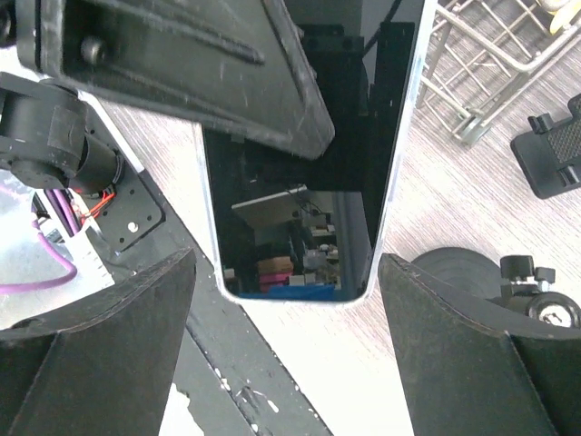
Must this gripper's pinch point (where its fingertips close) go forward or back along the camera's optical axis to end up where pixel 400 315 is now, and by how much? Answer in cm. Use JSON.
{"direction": "back", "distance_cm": 2.9}

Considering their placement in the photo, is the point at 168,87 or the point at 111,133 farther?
the point at 111,133

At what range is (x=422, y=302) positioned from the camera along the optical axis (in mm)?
100

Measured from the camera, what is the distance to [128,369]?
9.0 centimetres

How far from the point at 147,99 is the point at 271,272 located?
0.289 feet

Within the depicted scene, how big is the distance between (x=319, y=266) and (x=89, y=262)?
1.145 ft

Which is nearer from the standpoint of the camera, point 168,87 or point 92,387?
point 92,387

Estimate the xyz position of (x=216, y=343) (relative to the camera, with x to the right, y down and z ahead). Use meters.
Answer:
(-0.078, 0.130, 0.367)

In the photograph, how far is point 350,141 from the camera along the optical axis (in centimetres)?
12.5

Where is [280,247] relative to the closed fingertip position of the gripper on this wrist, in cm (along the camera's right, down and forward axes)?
(-0.2, -0.5, 0.2)

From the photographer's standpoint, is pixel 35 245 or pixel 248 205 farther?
pixel 35 245

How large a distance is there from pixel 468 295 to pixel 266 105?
0.262 ft

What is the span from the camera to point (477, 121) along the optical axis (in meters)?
0.335

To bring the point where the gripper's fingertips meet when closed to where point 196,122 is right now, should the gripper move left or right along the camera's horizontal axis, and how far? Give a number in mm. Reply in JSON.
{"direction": "left", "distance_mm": 26}

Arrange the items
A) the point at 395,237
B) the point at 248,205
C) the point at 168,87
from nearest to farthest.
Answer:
the point at 168,87
the point at 248,205
the point at 395,237

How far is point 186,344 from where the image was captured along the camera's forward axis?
370 millimetres

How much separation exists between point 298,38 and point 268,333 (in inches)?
12.34

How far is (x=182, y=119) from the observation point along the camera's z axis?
0.346 feet

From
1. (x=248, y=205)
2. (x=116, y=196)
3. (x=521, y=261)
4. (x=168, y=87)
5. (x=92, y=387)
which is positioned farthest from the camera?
(x=116, y=196)

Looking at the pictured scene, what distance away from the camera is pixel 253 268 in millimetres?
158

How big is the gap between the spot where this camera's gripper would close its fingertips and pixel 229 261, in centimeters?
2.5

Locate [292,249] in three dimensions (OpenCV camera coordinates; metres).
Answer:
(0.000, 0.013, 0.152)

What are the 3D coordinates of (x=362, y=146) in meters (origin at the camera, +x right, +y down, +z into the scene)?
(0.025, -0.025, 0.125)

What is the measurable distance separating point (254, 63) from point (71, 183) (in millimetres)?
342

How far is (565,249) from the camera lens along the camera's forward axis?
340 millimetres

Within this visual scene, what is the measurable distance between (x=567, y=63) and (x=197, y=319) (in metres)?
0.479

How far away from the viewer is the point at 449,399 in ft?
0.274
